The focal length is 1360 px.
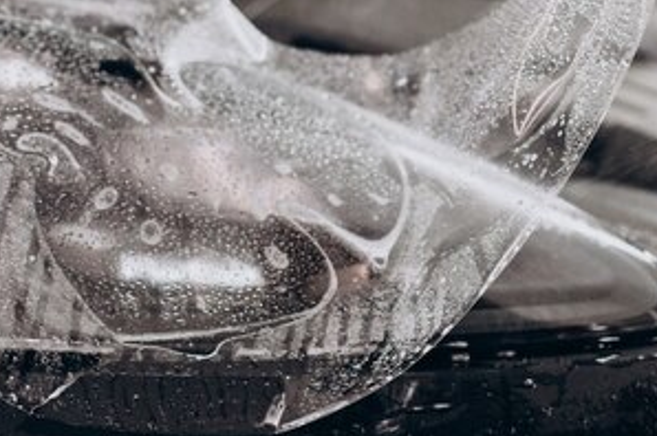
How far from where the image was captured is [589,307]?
96cm

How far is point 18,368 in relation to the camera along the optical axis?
2.78ft

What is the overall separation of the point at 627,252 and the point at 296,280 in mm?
278

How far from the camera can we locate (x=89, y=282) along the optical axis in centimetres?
88

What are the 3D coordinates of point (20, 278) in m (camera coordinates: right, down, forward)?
(-0.19, 0.04, 0.88)

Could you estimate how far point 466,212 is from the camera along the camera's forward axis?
3.00ft

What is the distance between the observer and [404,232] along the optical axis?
0.92m

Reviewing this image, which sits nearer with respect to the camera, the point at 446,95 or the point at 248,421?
the point at 248,421

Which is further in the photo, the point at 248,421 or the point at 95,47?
the point at 95,47

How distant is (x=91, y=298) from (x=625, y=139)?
54cm

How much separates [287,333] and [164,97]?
0.26 m

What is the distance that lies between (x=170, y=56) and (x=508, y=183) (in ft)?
1.14

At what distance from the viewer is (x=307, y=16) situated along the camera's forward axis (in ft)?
4.64

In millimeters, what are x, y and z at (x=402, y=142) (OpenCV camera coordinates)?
(56, -58, 1027)

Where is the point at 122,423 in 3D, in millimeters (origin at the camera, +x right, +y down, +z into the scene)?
(-123, 124, 839)

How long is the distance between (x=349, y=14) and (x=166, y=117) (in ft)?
1.49

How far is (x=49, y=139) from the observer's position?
96cm

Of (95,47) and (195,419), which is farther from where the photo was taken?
(95,47)

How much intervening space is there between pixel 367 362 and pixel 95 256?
0.62 feet

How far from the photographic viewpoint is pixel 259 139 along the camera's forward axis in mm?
1004

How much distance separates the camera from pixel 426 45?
1293mm
